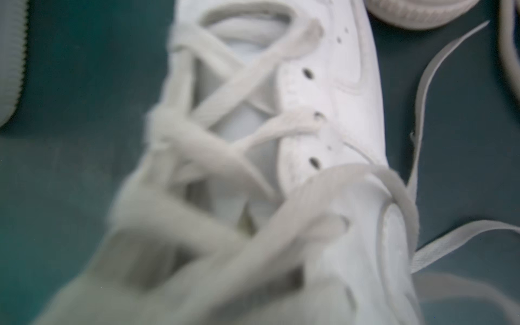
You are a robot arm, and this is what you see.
Query: How far from the camera would you say the shoe at pixel column 323, row 84 is?
Result: 6.6 cm.
Query: Which way is the shoe at pixel column 323, row 84 from the fingertips, left or right, and how far?
Result: 2.2 cm to the right.
Query: Up or down relative to the camera picture to get the arm pointing at the shoe at pixel column 323, row 84?
Result: Up.
